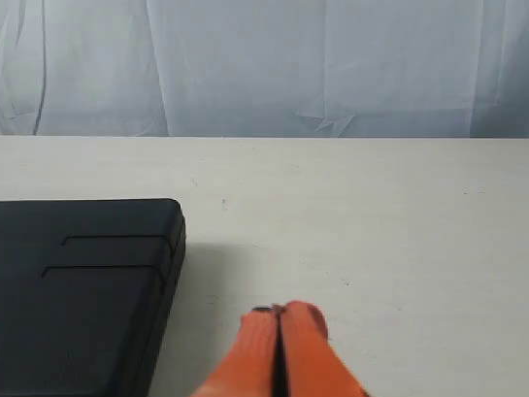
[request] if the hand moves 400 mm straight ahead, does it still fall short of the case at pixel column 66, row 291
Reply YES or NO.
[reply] NO.
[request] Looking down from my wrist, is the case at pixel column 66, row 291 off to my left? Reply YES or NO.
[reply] YES.
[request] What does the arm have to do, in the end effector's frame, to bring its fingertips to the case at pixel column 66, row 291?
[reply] 141 mm to the left; 90 mm down; 184 mm forward.
